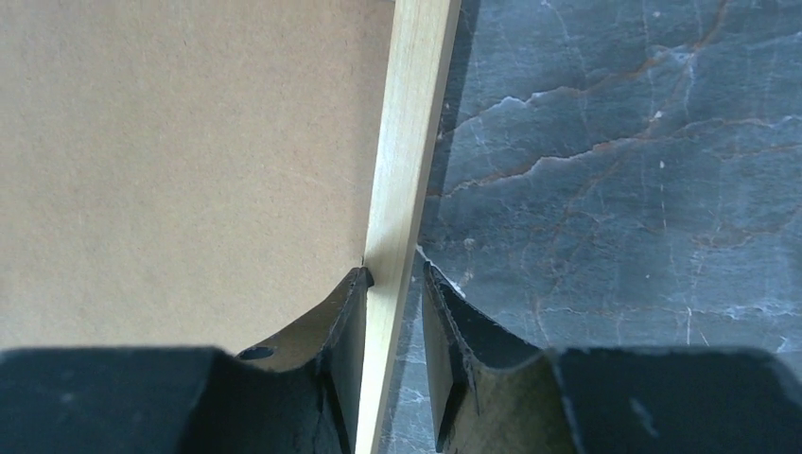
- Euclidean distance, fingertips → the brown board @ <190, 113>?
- About 106 mm from the brown board @ <190, 113>.
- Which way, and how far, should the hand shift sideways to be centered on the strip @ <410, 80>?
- About 5 mm to the right, I think.
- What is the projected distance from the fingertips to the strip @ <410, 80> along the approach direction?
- The strip @ <410, 80>: 36 mm.
